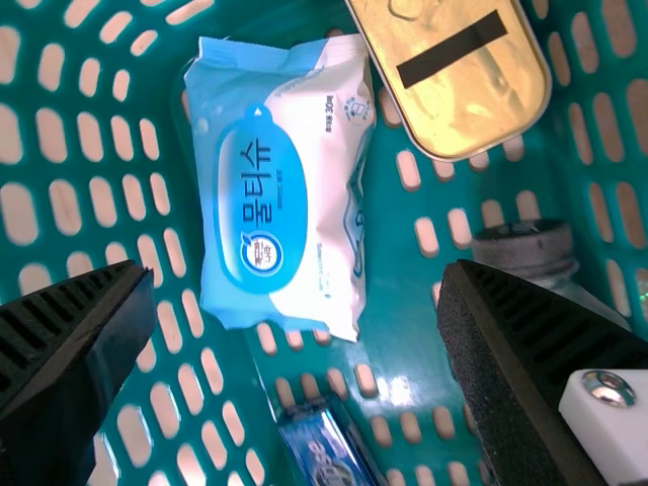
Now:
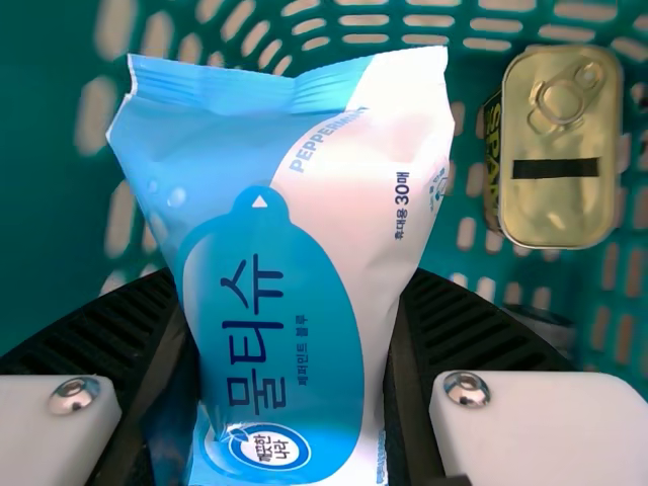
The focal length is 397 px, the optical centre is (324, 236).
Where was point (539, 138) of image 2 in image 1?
[412, 25]
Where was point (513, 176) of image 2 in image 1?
[404, 84]
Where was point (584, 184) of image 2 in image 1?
[495, 52]
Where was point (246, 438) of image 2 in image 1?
moved
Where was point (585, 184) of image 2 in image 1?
[496, 51]
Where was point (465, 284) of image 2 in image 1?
[433, 227]
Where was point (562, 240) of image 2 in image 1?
[501, 129]
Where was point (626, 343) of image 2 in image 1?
[633, 220]
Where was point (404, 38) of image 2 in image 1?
out of view
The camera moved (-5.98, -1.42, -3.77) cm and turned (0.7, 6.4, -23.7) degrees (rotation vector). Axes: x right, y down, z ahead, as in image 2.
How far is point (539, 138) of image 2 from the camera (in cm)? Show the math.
Same point in image 1: (412, 25)
Lens distortion: small
With the camera's turn undone = (412, 25) rotated by (-0.7, -6.4, 23.7) degrees = (440, 79)
Disparity in x = 440 - 539 = -99 px
Pixels from centre = 440 - 324 = 116 px
Depth = (focal length * move right - pixels from centre * move ahead) / disparity = (397 * (-5.98) - 116 * (-3.77)) / (-99) = (-2374.06 - (-437.32)) / (-99) = -1936.74 / (-99) = 19.6 cm
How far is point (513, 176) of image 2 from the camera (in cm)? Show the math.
Same point in image 1: (404, 84)
Lens distortion: small
With the camera's turn undone = (404, 84) rotated by (-0.7, -6.4, 23.7) degrees = (411, 128)
Disparity in x = 411 - 513 = -102 px
Pixels from centre = 411 - 324 = 87 px
Depth = (focal length * move right - pixels from centre * move ahead) / disparity = (397 * (-5.98) - 87 * (-3.77)) / (-102) = (-2374.06 - (-327.99)) / (-102) = -2046.07 / (-102) = 20.1 cm
